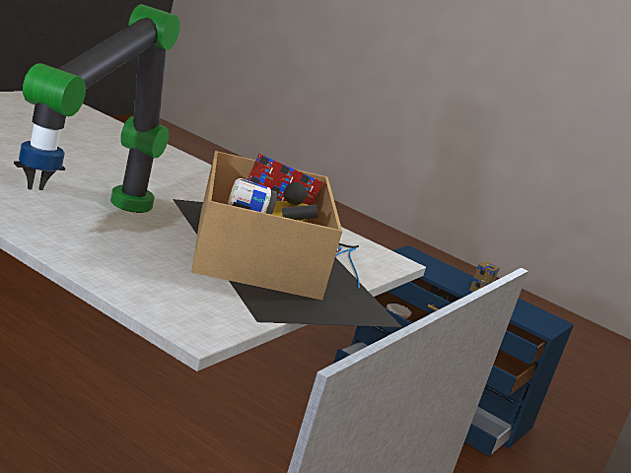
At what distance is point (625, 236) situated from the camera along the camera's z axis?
16.110 feet

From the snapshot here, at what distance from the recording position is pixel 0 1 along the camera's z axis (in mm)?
5355

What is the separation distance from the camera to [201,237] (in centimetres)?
191.7

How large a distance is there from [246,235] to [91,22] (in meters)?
4.52

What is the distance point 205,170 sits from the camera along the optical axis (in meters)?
2.65

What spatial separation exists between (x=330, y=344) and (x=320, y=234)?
2.07 m

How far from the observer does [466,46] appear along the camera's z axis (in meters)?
5.28

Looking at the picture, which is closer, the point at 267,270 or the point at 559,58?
the point at 267,270

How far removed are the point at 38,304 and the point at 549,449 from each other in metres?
2.16

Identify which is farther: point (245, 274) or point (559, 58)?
point (559, 58)

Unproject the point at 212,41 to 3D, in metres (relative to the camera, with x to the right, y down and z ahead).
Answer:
(-0.743, -1.405, 6.368)

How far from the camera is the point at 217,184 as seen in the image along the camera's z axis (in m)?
2.29

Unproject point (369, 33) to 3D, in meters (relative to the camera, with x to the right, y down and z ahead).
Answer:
(0.343, -1.294, 5.637)

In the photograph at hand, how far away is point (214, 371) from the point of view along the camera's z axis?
3.47 meters

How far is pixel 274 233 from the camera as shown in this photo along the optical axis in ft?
6.31

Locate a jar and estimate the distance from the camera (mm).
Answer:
(252,196), 2025 mm

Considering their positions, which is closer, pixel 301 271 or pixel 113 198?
pixel 301 271

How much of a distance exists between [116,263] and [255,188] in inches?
14.33

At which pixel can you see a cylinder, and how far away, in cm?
(301, 212), 203.5 cm
